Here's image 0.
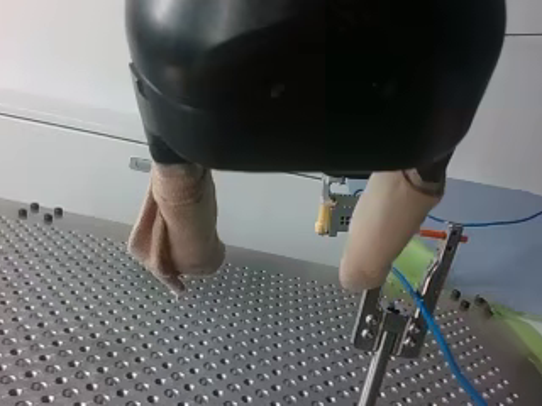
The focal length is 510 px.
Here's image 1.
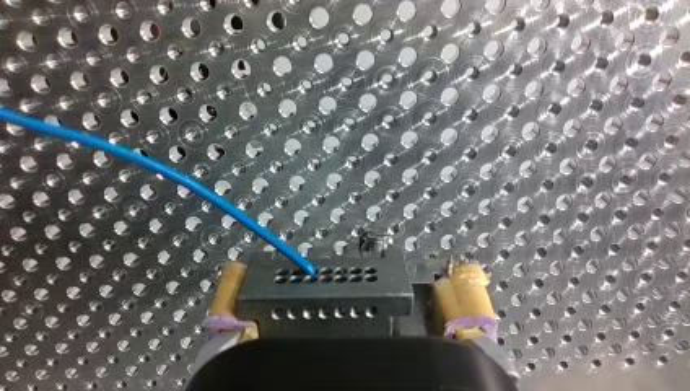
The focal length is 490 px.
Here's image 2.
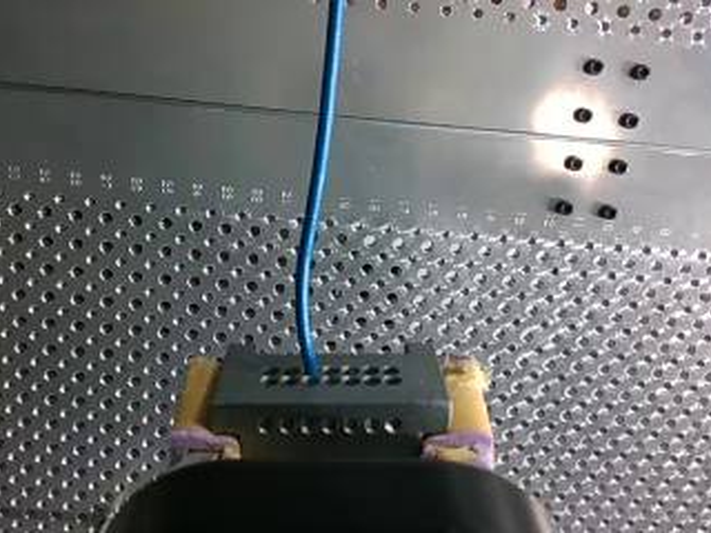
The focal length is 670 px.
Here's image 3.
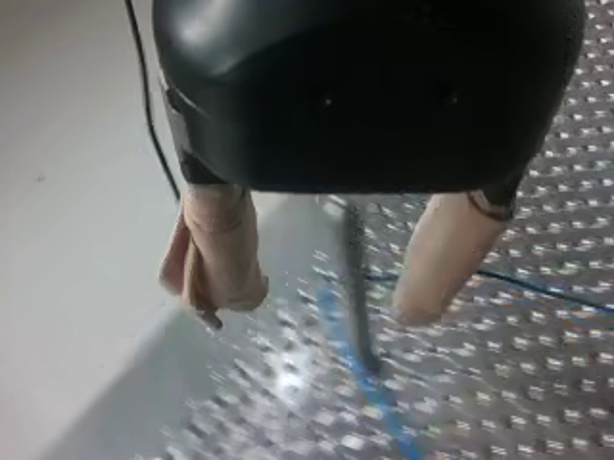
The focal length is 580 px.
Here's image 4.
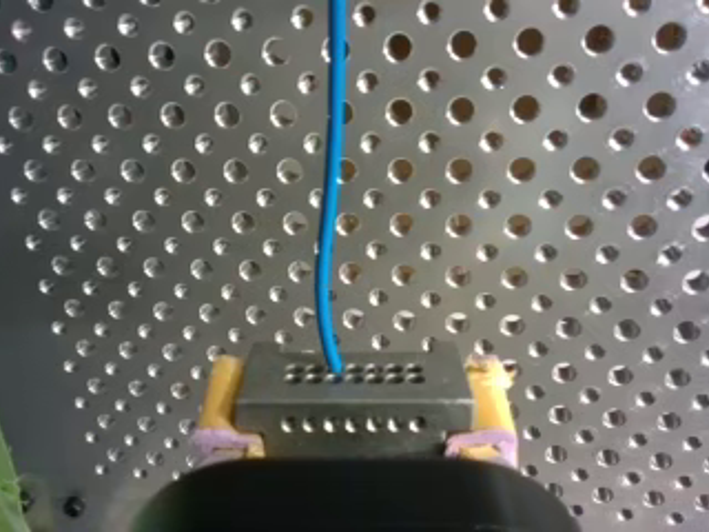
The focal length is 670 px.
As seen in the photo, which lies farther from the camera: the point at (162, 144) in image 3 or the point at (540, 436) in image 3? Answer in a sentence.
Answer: Of the pair the point at (162, 144) in image 3 and the point at (540, 436) in image 3, the one farther out is the point at (162, 144) in image 3.
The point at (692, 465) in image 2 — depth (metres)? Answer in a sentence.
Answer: The point at (692, 465) in image 2 sits 0.507 metres from the camera.
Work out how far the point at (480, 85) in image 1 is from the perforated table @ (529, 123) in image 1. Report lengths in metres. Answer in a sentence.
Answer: The distance from the point at (480, 85) in image 1 to the perforated table @ (529, 123) in image 1 is 0.032 metres.
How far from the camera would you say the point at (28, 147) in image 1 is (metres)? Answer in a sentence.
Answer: From the lens, the point at (28, 147) in image 1 is about 0.255 metres away.
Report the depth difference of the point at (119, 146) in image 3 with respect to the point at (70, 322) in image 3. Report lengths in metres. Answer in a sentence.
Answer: Depth-wise, the point at (119, 146) in image 3 exceeds the point at (70, 322) in image 3 by 0.080 metres.
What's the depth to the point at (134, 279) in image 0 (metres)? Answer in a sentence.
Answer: The camera is separated from the point at (134, 279) in image 0 by 0.486 metres.
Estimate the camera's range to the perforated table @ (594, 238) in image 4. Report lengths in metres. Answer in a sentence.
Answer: The scene depth at the perforated table @ (594, 238) in image 4 is 0.231 metres.
